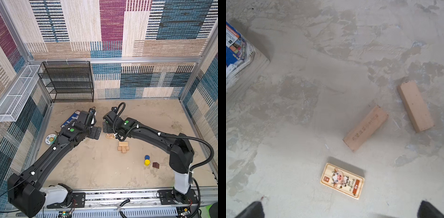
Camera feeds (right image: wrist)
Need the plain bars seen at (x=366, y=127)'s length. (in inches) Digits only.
3.0

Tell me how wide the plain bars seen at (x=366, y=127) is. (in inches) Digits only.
1.0

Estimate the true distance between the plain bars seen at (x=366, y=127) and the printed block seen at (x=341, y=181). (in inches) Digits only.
3.2

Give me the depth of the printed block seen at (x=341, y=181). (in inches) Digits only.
8.9

